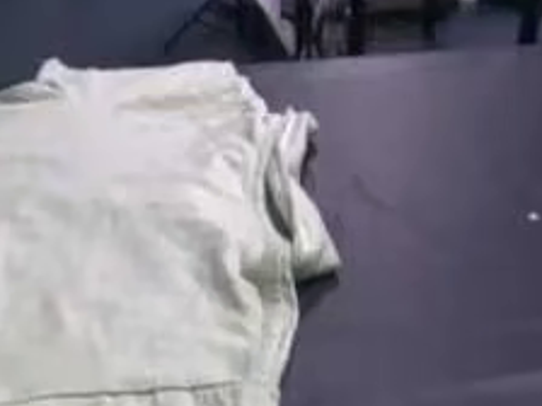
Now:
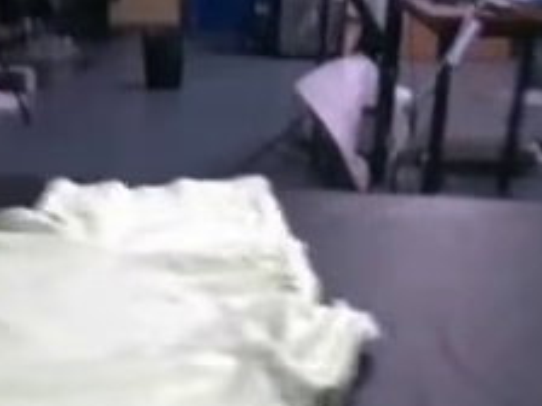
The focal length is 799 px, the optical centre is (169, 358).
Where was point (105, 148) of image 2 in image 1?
[30, 41]
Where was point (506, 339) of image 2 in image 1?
[401, 167]
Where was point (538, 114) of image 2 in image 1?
out of view
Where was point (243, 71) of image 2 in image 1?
out of view
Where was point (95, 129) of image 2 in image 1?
[16, 21]
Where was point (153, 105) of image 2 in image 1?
out of view
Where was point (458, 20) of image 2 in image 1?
out of view
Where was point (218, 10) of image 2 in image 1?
out of view
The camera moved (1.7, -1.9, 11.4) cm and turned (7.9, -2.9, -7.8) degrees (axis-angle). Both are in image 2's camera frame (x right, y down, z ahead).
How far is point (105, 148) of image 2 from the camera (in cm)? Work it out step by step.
In image 1: (30, 41)
Lens distortion: small
Corrected for the turn = (30, 41) rotated by (-7.9, 2.9, 7.8) degrees = (111, 152)
Shift in x = 111 - 105 = 6 px, too small to triangulate
Depth by eye ≈ 377.5 cm
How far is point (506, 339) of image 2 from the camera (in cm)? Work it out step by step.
In image 1: (401, 167)
Lens distortion: small
Corrected for the turn = (401, 167) rotated by (-7.9, 2.9, 7.8) degrees = (457, 313)
Shift in x = 457 - 506 = -49 px
Pixels from centre = 457 - 169 = 288 px
Depth = (focal length × move right - pixels from centre × move ahead) / shift = (799 × 1.7 - 288 × 11.4) / (-49) = (1358.3 - 3283.2) / (-49) = -1924.9 / (-49) = 39.3 cm
